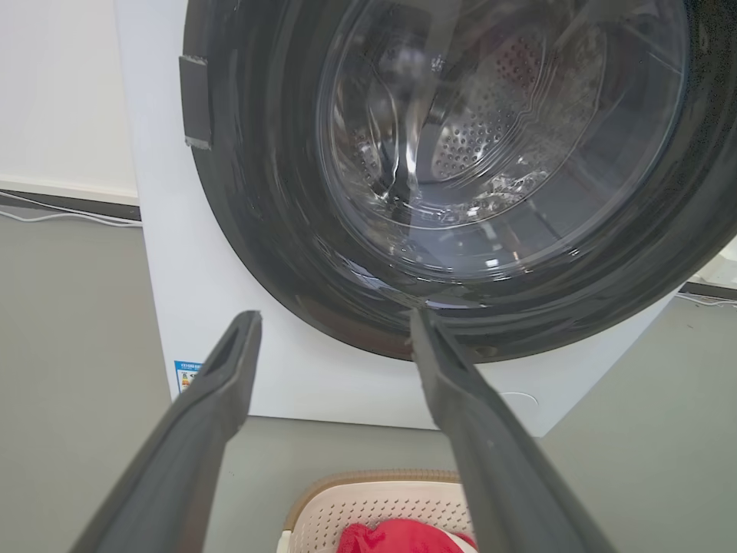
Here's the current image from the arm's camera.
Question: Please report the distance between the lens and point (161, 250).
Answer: 0.344 m, roughly.

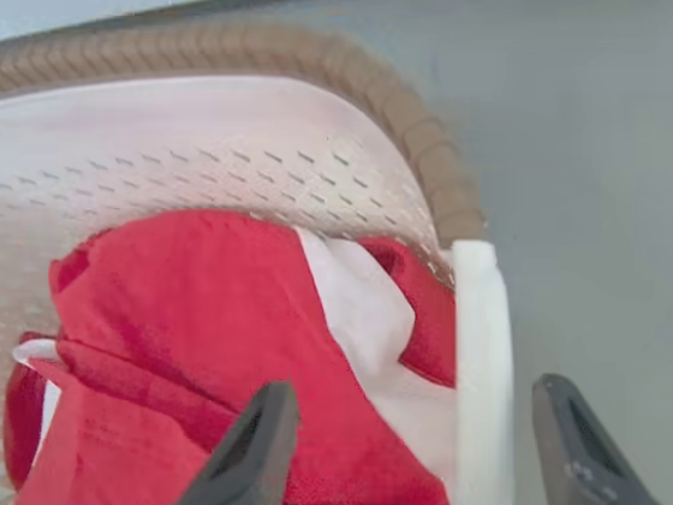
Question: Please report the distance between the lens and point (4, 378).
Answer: 0.256 m, roughly.

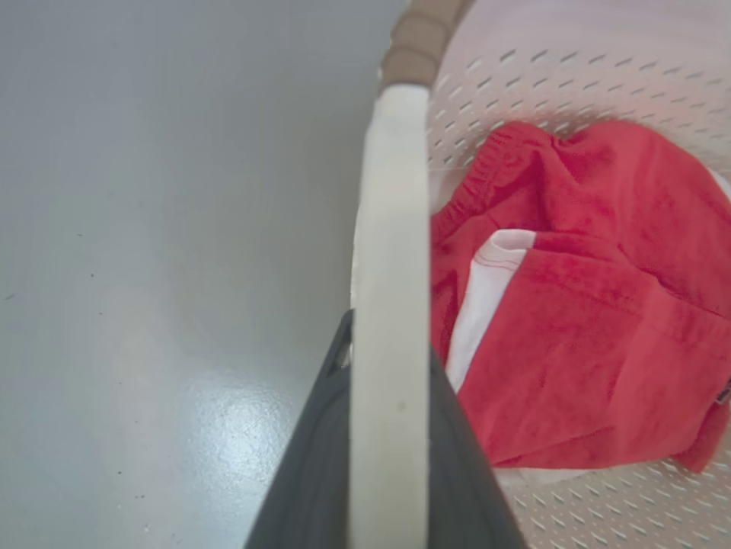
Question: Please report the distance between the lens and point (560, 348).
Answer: 0.144 m, roughly.

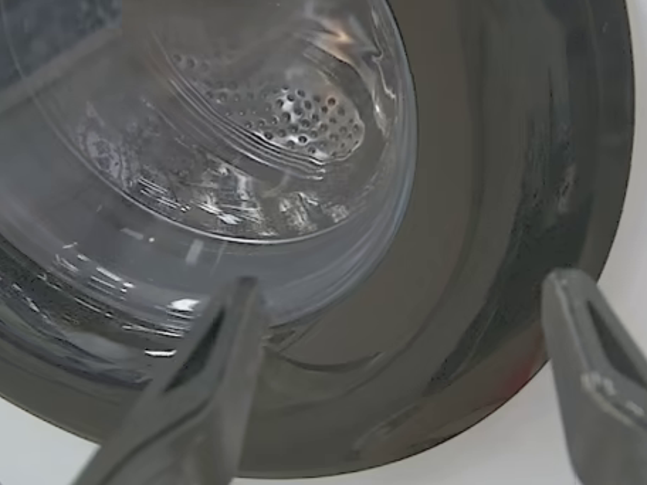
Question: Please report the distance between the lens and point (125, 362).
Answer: 0.445 m, roughly.

